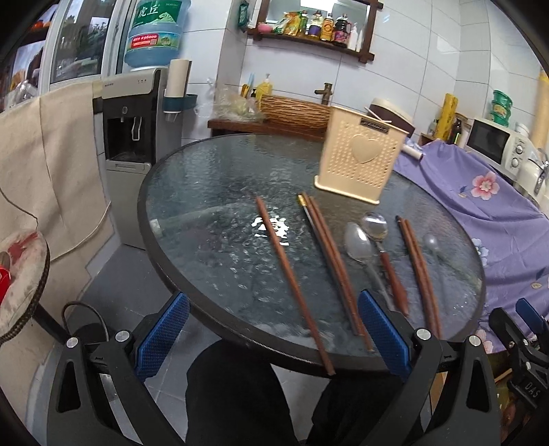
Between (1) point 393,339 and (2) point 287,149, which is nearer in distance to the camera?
(1) point 393,339

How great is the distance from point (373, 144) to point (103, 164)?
3.643 ft

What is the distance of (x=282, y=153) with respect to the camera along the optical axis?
53.8 centimetres

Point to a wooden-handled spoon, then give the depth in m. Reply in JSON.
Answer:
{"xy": [381, 240], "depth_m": 0.280}

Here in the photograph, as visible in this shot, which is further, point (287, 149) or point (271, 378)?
point (287, 149)

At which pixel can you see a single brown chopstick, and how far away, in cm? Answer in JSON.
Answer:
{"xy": [291, 281], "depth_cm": 19.5}

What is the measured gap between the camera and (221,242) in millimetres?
226

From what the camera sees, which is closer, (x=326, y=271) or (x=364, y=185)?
(x=326, y=271)

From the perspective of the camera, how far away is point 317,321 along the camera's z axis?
166 mm

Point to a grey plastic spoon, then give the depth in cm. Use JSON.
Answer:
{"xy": [432, 245], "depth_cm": 28.0}

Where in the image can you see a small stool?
(20, 274)

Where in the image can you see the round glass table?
[205,192]

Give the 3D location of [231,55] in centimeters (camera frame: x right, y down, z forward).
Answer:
(-22.6, -92.6, 80.7)

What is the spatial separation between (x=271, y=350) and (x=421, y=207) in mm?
501

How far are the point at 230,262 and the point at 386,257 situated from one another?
188mm

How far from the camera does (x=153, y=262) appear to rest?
0.192 m

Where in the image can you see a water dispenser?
(133, 144)

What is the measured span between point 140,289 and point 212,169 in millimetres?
835

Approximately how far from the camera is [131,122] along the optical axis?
660 mm

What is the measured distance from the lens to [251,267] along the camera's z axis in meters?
0.206

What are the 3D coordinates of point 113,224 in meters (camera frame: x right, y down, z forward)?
(-0.908, -0.038, 0.935)

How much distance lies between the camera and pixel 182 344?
2.342ft

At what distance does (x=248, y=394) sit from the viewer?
8.71 inches
